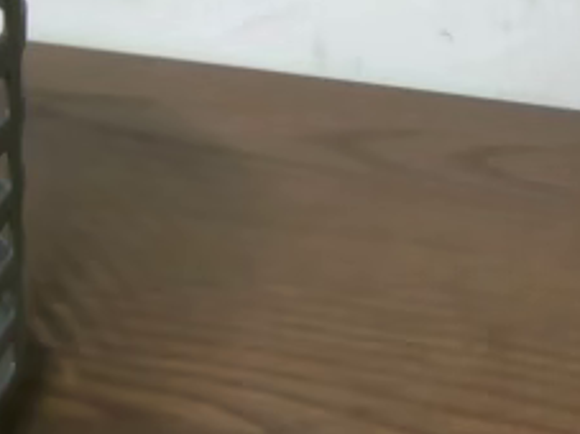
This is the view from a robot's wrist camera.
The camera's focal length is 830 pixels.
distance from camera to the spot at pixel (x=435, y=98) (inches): 23.1
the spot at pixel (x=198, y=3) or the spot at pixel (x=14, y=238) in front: spot at pixel (x=14, y=238)
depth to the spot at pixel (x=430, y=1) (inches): 22.5
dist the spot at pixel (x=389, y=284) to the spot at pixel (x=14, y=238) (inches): 7.5
